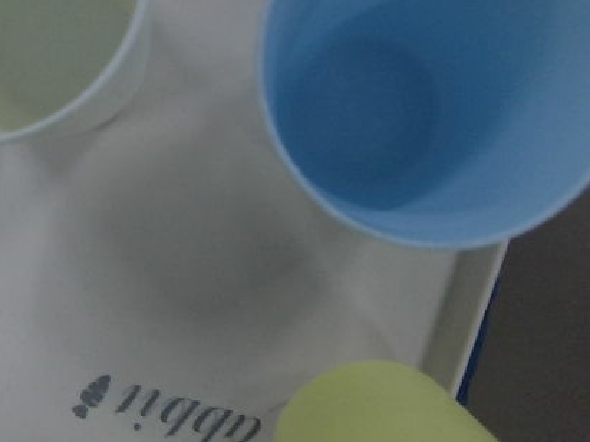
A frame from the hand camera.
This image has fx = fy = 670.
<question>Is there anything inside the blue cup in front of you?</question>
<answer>No, the blue cup looks empty.</answer>
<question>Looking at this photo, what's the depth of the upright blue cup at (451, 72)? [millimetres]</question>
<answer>212</answer>
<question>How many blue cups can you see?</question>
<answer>One blue cup.</answer>
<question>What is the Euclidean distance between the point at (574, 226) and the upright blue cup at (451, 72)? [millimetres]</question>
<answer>83</answer>
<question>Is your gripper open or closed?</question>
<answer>I can't tell, because no gripper fingers can be clearly made out in view.</answer>
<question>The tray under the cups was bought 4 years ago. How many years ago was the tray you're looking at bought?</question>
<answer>The tray was bought 4 years ago.</answer>
